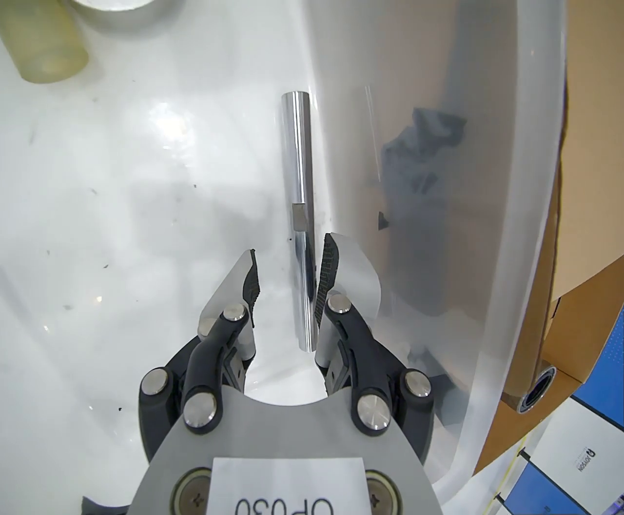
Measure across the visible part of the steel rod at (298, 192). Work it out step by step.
Actual size ≈ 15.7 cm
Opposite edges: (295, 91), (305, 351)
Size in the image = √((305 - 295)² + (351 - 91)²) = 260 px
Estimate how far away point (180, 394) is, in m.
0.071
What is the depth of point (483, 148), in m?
0.060
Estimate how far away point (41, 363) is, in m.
0.124
